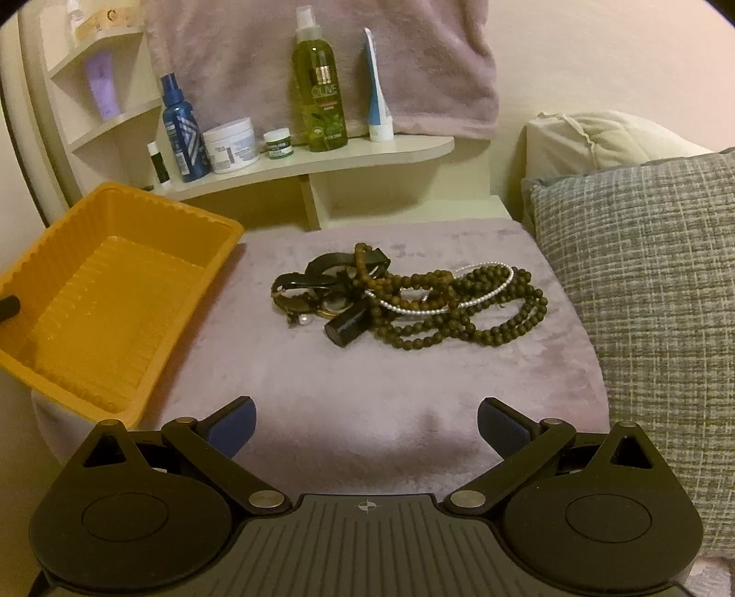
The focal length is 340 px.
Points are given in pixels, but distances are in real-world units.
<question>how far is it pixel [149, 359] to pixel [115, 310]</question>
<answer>8.3 centimeters</answer>
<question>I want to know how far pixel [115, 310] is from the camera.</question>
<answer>29.1 centimeters</answer>
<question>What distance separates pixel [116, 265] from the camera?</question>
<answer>32.3 centimeters</answer>
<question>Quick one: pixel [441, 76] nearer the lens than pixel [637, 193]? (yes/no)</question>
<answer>no</answer>
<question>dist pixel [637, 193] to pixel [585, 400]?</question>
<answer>19.0 centimeters</answer>
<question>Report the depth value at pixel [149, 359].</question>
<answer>26.9 centimeters</answer>
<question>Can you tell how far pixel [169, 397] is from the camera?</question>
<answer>25.0 centimeters</answer>
